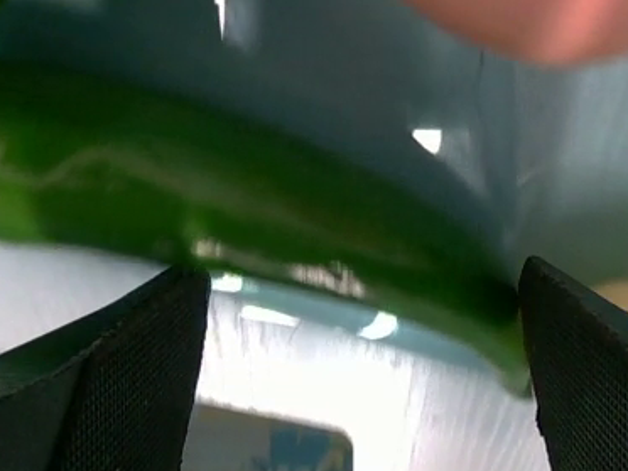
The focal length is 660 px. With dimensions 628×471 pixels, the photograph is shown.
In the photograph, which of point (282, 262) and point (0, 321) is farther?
point (0, 321)

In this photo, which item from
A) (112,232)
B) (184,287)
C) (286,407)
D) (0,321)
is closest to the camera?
(112,232)

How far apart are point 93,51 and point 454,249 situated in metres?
0.08

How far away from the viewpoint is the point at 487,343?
0.14m

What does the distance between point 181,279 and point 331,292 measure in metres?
0.03

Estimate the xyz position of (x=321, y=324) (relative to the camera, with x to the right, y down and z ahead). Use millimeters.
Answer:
(2, 24, 177)

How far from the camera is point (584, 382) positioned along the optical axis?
10.2 centimetres

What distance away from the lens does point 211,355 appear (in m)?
0.19

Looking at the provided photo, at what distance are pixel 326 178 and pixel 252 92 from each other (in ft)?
0.07

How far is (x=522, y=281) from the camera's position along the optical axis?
0.14m

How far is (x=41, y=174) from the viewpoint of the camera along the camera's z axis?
0.11m

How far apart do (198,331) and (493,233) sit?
2.77 inches

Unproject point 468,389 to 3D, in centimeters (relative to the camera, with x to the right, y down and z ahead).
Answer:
(4.6, 4.6, 19.6)

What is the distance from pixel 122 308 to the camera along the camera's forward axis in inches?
4.73

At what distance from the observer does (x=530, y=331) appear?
0.448 ft

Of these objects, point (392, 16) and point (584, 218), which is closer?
point (392, 16)

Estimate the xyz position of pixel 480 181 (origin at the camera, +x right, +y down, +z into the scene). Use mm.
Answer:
(36, -12, 141)

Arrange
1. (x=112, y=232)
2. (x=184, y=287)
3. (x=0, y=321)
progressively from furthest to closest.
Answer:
(x=0, y=321), (x=184, y=287), (x=112, y=232)

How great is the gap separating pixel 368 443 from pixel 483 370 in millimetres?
48

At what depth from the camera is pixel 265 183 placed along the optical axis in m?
0.12

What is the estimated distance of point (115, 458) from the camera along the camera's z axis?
10.3 cm

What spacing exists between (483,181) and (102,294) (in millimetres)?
99
